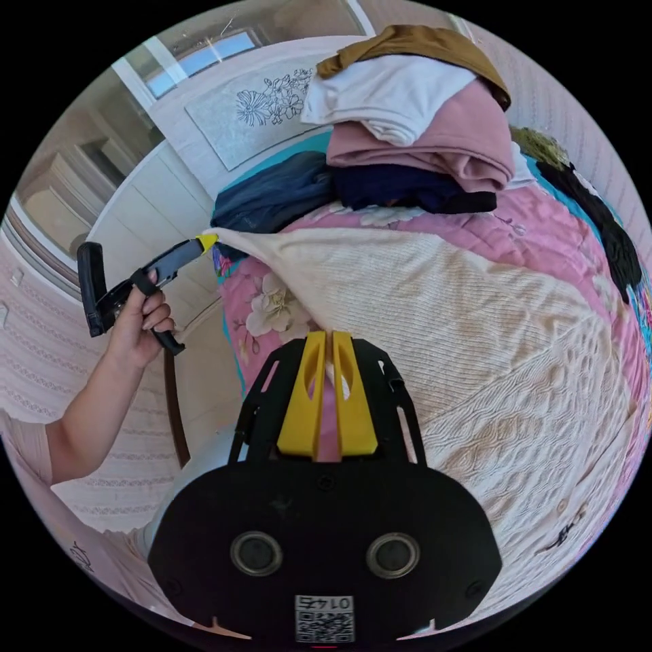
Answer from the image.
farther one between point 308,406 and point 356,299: point 356,299
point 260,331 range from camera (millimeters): 310
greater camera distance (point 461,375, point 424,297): point 424,297
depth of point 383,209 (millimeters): 320
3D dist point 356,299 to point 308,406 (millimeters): 213
